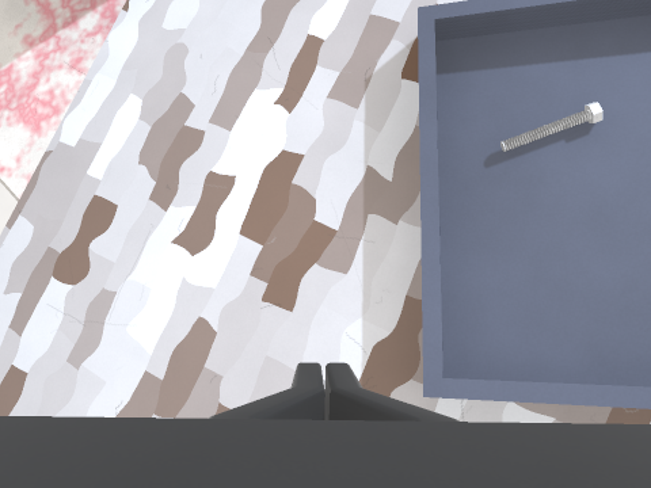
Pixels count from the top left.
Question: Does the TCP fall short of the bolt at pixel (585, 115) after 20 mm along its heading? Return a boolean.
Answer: True

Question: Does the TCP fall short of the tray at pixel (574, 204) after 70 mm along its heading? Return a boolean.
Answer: False

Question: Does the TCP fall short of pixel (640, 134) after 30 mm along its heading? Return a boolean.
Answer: True

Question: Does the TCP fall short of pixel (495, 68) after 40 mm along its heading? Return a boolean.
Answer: True

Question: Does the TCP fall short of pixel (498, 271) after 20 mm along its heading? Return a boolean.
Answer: True

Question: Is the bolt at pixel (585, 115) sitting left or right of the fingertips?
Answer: Right

